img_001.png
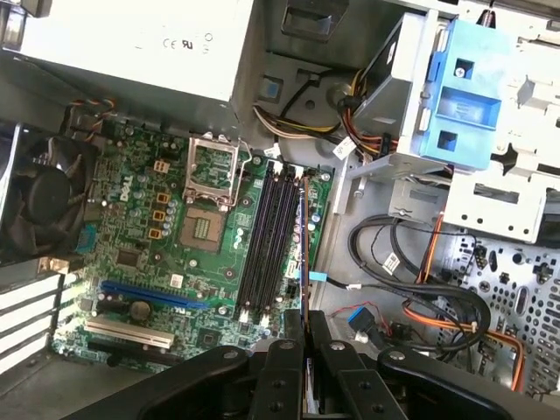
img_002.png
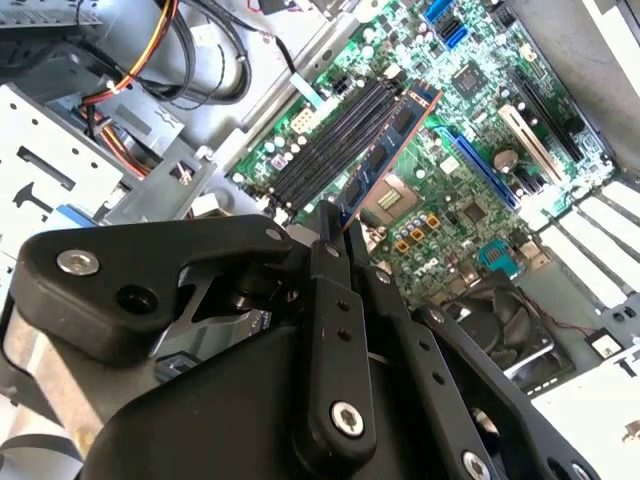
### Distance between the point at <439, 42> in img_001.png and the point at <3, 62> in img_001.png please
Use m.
around 0.269 meters

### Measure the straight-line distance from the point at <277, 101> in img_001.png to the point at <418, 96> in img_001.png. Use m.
around 0.184 meters

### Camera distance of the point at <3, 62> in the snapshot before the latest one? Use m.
around 0.214 meters

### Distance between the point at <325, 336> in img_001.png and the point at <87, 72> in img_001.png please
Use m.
around 0.210 meters

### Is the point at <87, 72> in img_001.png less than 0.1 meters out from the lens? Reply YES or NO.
NO

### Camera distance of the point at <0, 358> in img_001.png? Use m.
around 0.288 meters

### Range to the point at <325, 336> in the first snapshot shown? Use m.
around 0.128 meters

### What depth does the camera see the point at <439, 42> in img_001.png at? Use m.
around 0.207 meters

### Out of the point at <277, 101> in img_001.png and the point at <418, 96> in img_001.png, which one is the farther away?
the point at <277, 101> in img_001.png

